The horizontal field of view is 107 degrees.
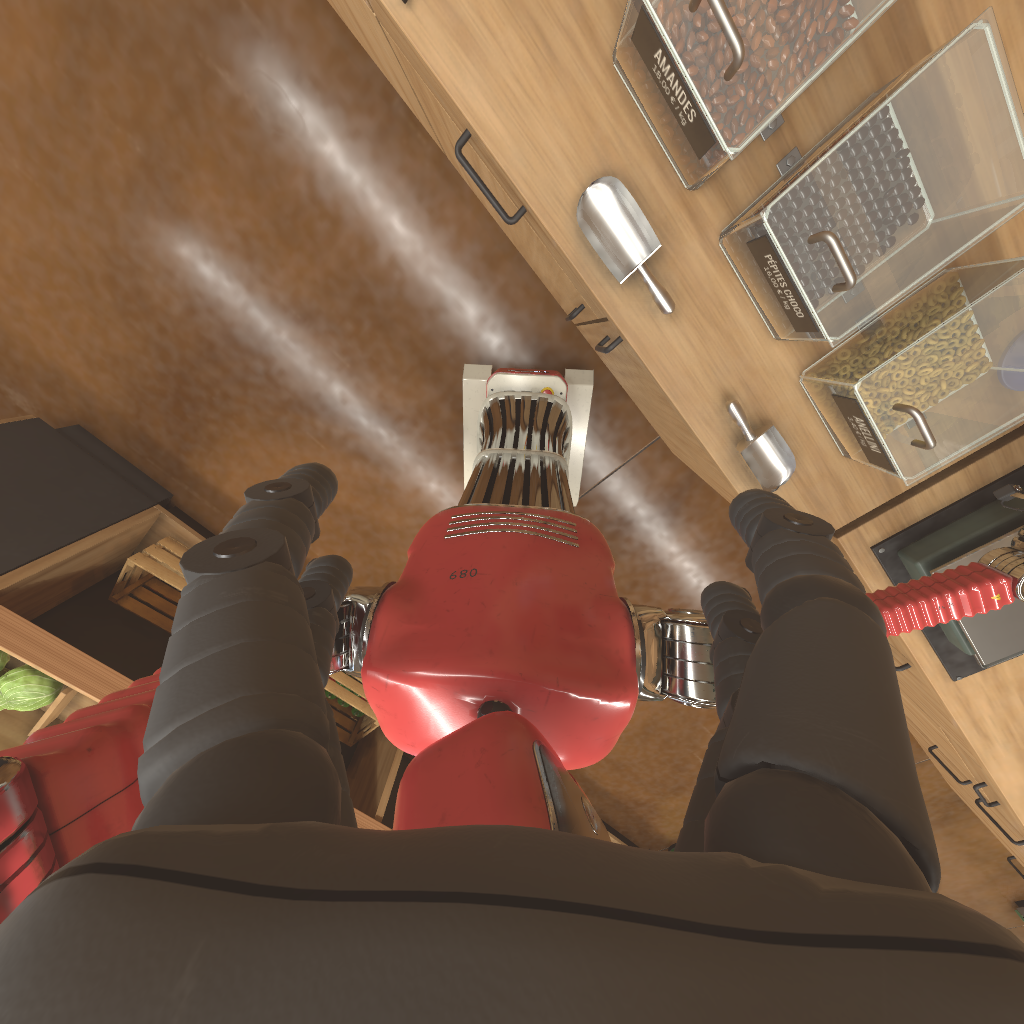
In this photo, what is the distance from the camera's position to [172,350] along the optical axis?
1521 millimetres

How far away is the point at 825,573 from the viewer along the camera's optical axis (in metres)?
0.076

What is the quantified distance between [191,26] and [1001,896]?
22.495ft

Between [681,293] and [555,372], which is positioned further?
[555,372]

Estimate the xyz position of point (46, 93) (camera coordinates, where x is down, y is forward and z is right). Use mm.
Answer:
(-1341, 1200, -1491)

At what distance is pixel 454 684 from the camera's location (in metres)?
0.384

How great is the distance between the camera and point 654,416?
1.160 m

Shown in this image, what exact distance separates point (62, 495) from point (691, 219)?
2.257 meters

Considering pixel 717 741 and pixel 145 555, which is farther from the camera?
pixel 145 555

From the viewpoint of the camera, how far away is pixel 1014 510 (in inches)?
26.74

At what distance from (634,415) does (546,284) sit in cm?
61.1

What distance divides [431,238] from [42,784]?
1.567m

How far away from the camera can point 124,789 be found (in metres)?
0.209

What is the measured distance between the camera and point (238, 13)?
1099 mm

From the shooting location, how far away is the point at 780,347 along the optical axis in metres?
0.633

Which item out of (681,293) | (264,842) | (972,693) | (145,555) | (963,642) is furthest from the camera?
(145,555)

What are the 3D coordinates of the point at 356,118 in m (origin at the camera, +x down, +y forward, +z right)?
(-1.244, 1.184, -0.492)

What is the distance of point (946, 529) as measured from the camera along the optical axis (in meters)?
0.734

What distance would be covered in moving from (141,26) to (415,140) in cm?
84.7

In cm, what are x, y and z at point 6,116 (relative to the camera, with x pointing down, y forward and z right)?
(-129.9, 123.0, -166.1)

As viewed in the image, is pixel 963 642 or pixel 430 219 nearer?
pixel 963 642

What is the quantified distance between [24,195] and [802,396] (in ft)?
8.209

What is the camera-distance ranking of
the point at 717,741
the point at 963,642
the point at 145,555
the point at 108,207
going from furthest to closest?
1. the point at 145,555
2. the point at 108,207
3. the point at 963,642
4. the point at 717,741
